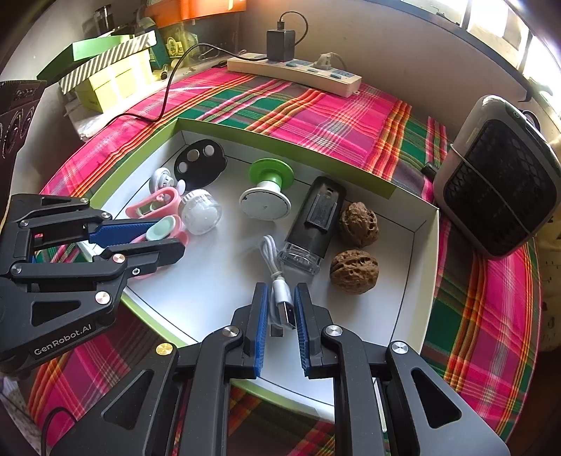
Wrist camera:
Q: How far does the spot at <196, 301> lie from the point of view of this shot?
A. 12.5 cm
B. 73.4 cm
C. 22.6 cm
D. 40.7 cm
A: A
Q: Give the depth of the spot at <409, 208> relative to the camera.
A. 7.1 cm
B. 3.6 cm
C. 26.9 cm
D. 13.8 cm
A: D
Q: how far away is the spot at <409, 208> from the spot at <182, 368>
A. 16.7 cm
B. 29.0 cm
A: A
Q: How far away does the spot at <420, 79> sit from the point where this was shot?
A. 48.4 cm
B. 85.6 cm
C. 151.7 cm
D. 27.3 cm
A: D
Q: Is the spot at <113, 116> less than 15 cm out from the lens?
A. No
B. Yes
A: A
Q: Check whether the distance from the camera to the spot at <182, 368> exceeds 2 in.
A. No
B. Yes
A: B
